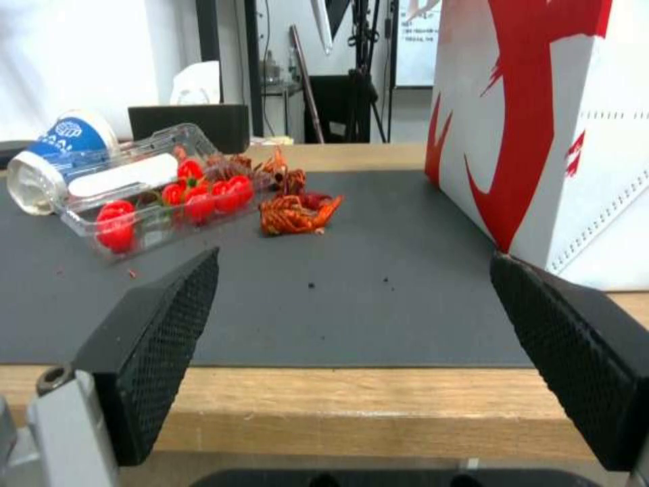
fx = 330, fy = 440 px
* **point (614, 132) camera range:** 21 cm
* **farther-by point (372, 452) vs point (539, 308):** 7 cm
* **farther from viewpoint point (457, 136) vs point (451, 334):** Point (457, 136)
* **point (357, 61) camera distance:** 201 cm
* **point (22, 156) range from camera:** 38 cm
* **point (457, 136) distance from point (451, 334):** 22 cm
